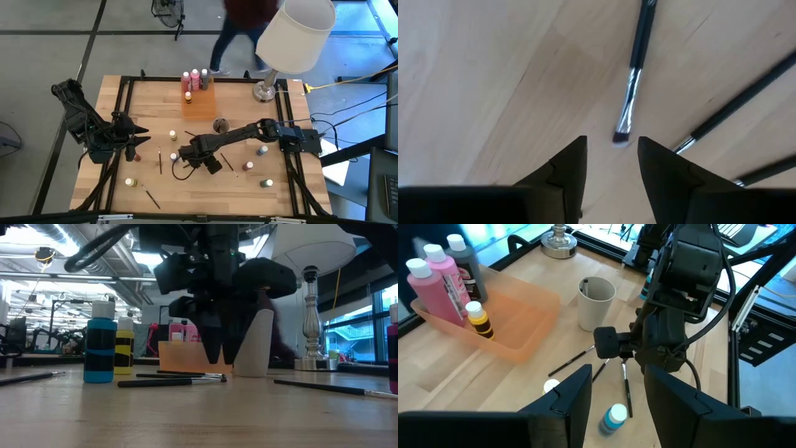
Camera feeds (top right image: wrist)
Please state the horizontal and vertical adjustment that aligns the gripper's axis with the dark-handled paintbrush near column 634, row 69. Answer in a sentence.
Adjust 1.2 cm right and 3.7 cm up.
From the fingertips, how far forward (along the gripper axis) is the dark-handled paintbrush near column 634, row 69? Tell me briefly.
Roughly 2.1 cm ahead of the tips.
